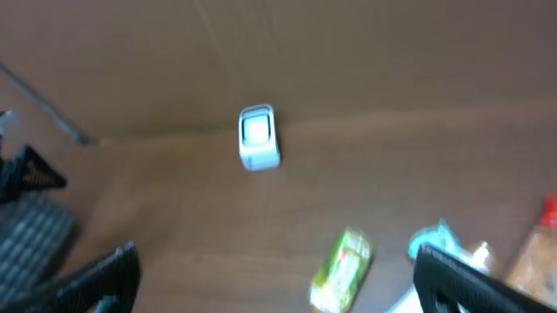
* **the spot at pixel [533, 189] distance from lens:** 47.9 cm
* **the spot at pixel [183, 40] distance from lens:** 65.8 cm
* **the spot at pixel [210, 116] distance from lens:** 83.2 cm
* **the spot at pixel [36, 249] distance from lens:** 60.5 cm
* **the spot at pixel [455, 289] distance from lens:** 7.3 cm
